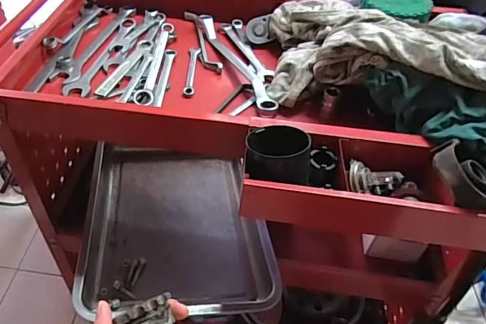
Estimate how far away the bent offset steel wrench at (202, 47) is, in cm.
66.5
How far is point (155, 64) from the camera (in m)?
0.597
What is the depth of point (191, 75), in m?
0.601
